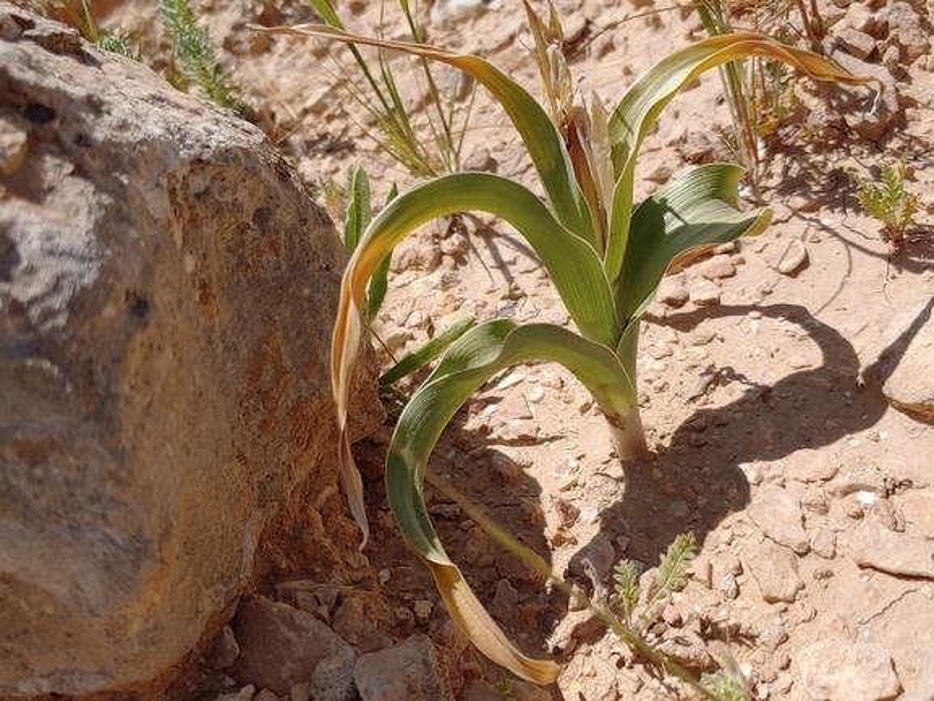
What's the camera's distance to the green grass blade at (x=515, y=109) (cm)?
Around 55.5 cm.
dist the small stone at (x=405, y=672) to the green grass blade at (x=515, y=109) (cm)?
21.9 cm
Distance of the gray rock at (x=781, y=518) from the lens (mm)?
Close to 572 mm.
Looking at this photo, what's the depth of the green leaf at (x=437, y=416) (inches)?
20.6 in.
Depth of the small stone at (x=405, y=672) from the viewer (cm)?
Around 50.6 cm.
